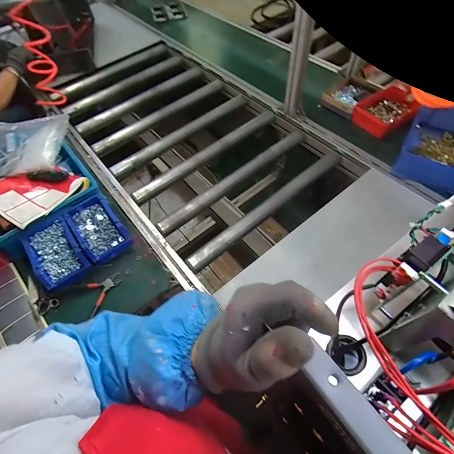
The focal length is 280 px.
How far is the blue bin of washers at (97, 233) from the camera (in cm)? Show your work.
Edge pixels: (80, 202), (116, 257)
Actual size ≈ 16.9 cm
Size in the image = √((116 − 80)² + (257 − 202)²) = 66 px
Depth = focal length × actual size ÷ size in the image = 280 × 16.9 ÷ 66 = 71.7 cm
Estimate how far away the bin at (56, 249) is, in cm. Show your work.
Edge pixels: (36, 225), (72, 284)
Actual size ≈ 16.4 cm
Size in the image = √((72 − 36)² + (284 − 225)²) = 69 px
Depth = focal length × actual size ÷ size in the image = 280 × 16.4 ÷ 69 = 66.6 cm
